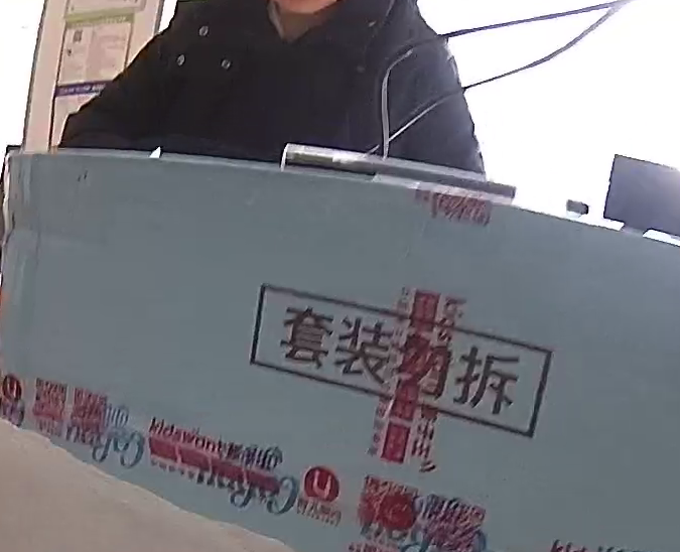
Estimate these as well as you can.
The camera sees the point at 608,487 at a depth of 26.9 cm.
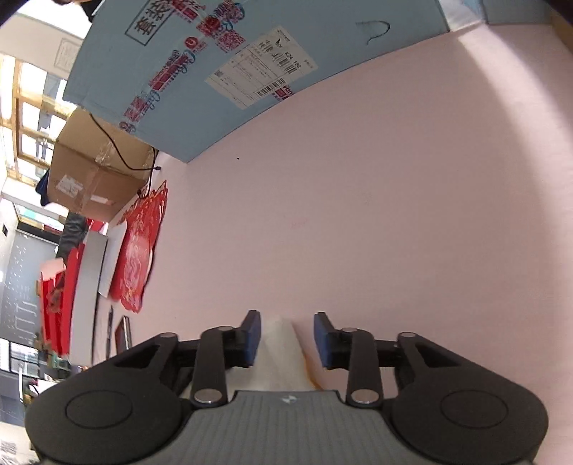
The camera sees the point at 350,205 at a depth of 20.9 cm.
